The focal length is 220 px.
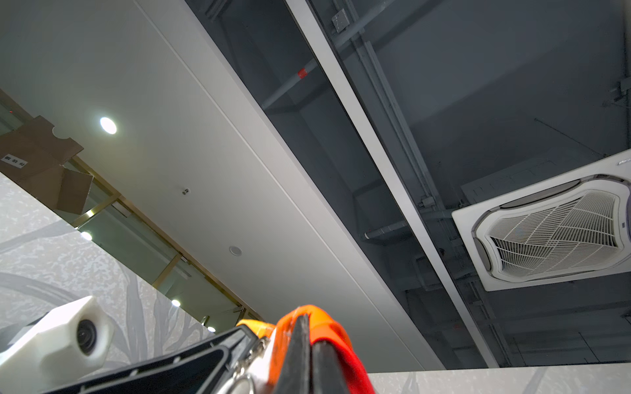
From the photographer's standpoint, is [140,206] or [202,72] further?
[140,206]

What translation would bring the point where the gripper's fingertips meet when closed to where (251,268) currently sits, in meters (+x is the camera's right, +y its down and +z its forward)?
(-0.570, 0.620, 2.194)

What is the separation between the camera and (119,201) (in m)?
2.077

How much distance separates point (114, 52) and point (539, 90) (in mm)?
3131

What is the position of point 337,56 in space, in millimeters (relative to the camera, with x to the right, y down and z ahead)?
(156, -707, 1176)

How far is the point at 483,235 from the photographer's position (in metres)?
1.644

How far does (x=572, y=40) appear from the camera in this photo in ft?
5.306

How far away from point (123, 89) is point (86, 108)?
0.405 meters

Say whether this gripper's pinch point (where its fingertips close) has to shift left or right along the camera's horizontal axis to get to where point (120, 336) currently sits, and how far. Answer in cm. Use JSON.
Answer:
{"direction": "left", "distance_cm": 43.1}

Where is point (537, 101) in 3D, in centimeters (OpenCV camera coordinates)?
(191.6, -75.7, 185.2)

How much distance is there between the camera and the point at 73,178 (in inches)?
57.65

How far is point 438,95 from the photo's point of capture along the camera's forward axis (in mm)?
1962

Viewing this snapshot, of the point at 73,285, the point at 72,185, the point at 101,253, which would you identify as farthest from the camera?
the point at 72,185

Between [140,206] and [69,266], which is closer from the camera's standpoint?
[69,266]

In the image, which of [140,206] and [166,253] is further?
[166,253]

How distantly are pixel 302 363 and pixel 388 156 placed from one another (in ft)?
4.722

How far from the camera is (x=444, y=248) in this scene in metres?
2.231

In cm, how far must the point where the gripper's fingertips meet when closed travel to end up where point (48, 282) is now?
65.6

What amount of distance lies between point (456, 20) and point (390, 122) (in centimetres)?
86.9

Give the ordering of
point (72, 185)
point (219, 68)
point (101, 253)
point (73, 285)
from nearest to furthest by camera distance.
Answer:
point (73, 285)
point (101, 253)
point (219, 68)
point (72, 185)

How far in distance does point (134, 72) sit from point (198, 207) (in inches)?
39.89

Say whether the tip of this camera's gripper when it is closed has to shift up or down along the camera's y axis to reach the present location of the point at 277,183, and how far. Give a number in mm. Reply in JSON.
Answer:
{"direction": "up", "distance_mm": 157}

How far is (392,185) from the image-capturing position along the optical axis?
58.04 inches

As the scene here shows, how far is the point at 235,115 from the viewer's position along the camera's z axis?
1.478 metres

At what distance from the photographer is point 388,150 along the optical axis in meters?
1.812

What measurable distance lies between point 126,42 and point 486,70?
2.605 metres

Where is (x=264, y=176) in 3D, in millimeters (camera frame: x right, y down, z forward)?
(-323, -157, 1679)
